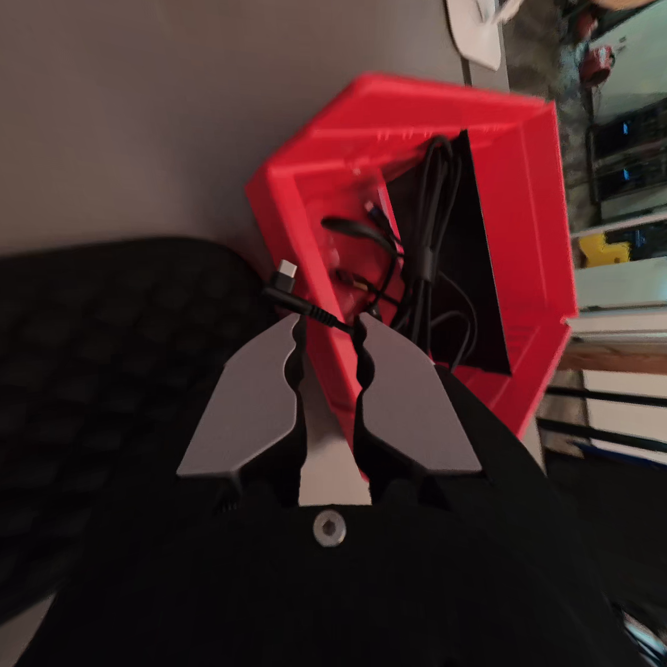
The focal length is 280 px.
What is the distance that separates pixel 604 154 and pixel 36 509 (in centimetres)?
707.9

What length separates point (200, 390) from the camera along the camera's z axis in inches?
3.36

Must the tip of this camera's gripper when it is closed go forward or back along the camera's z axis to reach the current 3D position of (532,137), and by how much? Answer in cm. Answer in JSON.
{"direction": "forward", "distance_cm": 12.6}

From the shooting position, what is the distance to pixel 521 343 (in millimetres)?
284

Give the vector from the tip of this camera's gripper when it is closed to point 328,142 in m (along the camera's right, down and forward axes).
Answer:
(-0.001, -0.079, -0.020)

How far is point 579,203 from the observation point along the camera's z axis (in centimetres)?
426.3

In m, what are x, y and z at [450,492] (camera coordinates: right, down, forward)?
(0.025, 0.034, 0.060)

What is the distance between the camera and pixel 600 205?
497.3 centimetres

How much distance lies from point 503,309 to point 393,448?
0.356 meters

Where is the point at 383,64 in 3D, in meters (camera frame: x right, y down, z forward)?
(0.047, -0.251, 0.261)

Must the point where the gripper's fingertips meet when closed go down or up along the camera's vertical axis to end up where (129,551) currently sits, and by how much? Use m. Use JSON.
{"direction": "down", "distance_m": 0.046}

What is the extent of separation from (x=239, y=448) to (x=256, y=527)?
0.070 feet

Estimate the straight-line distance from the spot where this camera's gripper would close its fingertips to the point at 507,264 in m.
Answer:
0.289

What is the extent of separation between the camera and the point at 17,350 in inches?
4.01

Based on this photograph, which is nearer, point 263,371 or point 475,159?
point 263,371

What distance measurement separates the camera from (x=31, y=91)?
4.60 inches

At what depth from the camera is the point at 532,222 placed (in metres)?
0.299

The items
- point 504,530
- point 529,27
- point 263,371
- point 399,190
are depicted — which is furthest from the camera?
point 529,27

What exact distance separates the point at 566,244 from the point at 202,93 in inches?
13.62

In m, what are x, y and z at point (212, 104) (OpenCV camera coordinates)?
(-0.071, -0.134, 0.163)

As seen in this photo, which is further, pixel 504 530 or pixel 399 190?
pixel 399 190

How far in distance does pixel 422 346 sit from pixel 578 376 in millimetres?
5327

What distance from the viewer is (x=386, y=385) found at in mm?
87

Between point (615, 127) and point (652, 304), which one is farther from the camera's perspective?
point (615, 127)

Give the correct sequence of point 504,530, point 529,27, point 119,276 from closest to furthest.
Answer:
point 504,530, point 119,276, point 529,27

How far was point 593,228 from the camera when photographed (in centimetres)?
299.0

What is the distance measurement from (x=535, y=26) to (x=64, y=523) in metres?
4.964
